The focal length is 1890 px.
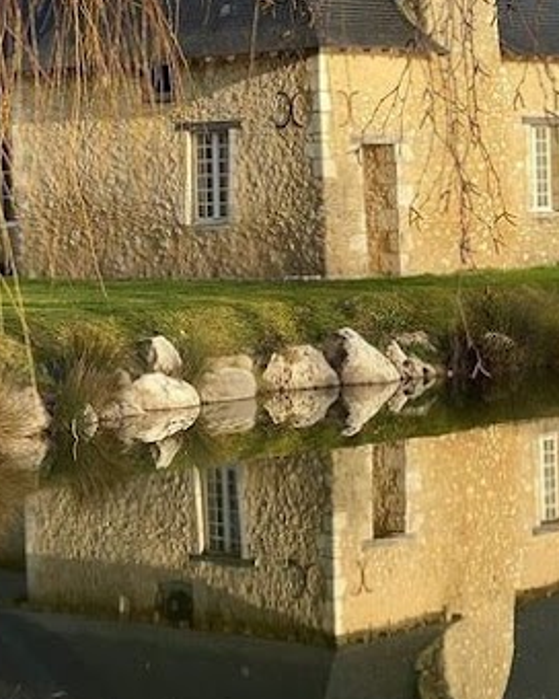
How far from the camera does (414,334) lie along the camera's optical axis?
16.7m

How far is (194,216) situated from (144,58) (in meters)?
16.0

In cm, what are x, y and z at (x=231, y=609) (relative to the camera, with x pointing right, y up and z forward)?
(-24, -127, 924)

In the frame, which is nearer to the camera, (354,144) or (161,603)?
(161,603)

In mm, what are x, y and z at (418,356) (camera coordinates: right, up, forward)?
(1215, -63, 16560)

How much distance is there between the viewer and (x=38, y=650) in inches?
331

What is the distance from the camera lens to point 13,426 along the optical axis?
12649 millimetres

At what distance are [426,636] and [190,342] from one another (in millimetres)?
6725

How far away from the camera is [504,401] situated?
1545 centimetres

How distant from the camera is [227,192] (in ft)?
63.8

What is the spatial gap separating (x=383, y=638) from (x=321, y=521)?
2.68 metres

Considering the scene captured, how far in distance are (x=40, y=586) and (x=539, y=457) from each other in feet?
14.5

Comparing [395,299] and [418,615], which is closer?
[418,615]

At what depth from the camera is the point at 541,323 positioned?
16957 millimetres

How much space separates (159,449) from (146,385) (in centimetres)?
112

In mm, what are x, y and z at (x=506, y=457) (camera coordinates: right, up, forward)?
(1553, -738, 12935)

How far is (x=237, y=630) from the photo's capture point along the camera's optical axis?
347 inches

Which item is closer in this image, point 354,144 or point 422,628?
point 422,628

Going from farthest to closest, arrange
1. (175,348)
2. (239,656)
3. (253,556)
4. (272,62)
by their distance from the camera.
1. (272,62)
2. (175,348)
3. (253,556)
4. (239,656)

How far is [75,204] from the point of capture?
4.42 meters

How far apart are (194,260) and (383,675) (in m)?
12.0

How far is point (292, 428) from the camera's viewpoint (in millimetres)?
14080

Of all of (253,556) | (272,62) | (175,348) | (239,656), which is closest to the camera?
(239,656)
